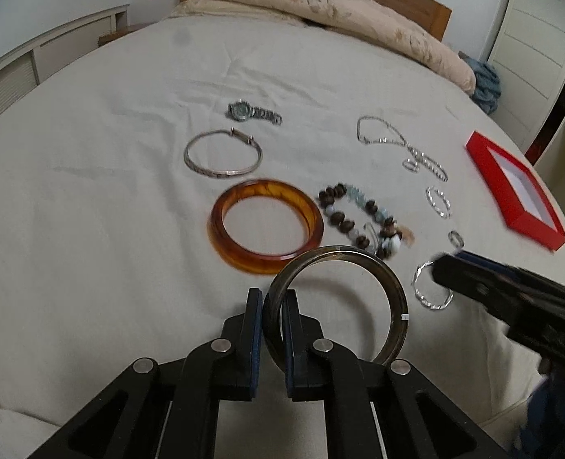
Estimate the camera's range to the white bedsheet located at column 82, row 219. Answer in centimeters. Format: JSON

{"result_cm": 14.3}

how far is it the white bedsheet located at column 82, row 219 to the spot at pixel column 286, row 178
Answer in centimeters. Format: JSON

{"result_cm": 16.5}

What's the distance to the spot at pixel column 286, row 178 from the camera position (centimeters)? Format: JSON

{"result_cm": 20.2}

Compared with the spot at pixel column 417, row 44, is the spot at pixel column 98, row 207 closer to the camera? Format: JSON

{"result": true}

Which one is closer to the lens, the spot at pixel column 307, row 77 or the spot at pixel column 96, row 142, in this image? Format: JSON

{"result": "spot at pixel column 96, row 142"}

